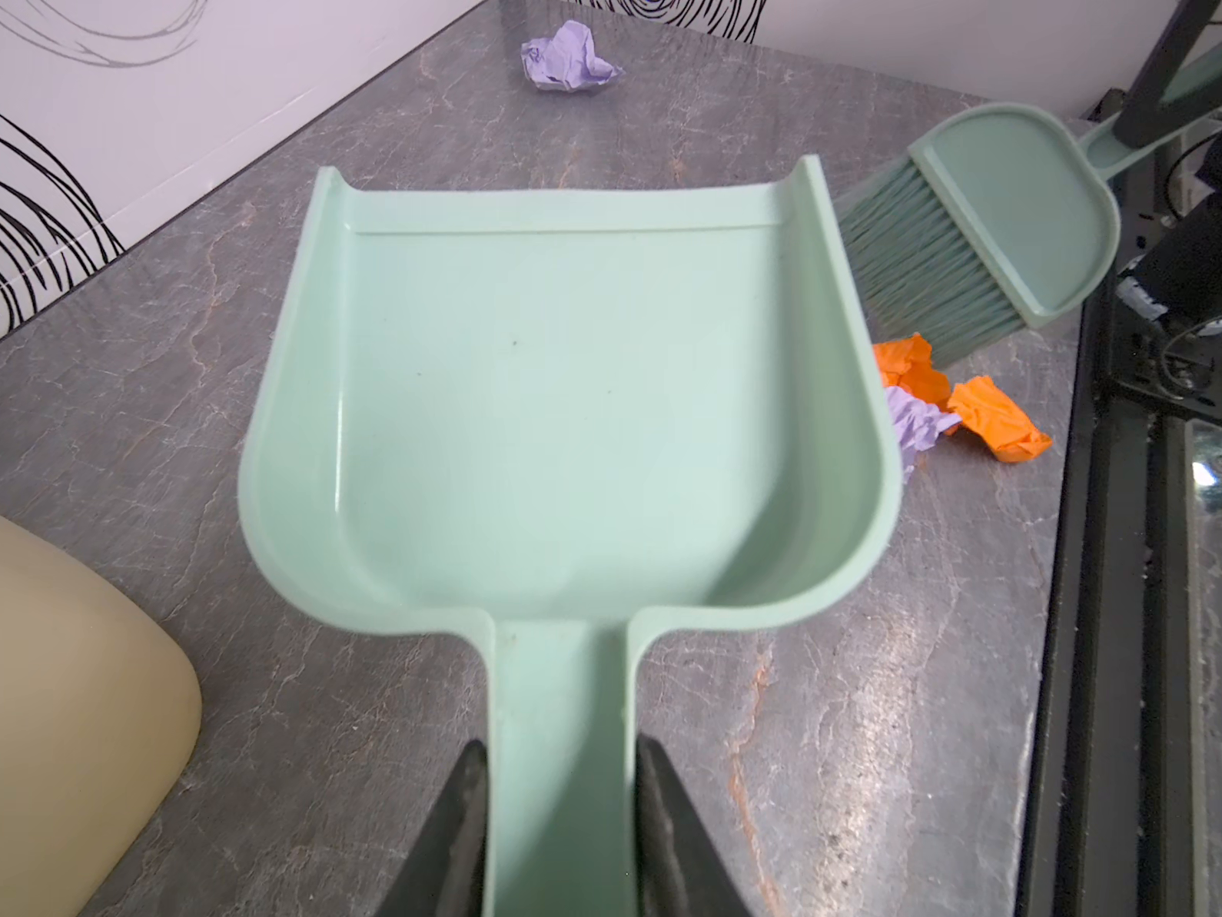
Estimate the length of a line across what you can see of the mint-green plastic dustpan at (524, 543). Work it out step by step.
Actual size ≈ 12.3 cm
Endpoints: (251, 550), (888, 535)
Size in pixels = √((888 - 251)² + (550 - 535)²) = 637 px
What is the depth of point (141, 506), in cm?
32.4
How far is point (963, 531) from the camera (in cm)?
30.1
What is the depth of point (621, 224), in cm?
15.3
